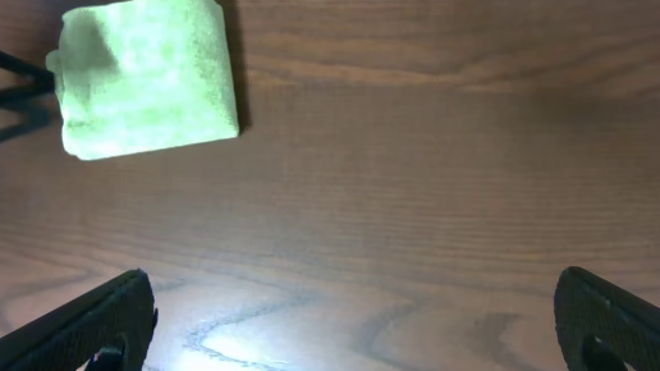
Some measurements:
How far left/right must the TCP travel to sit in line with the green cloth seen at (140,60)? Measure in mm. A rough figure will do.
175 millimeters left
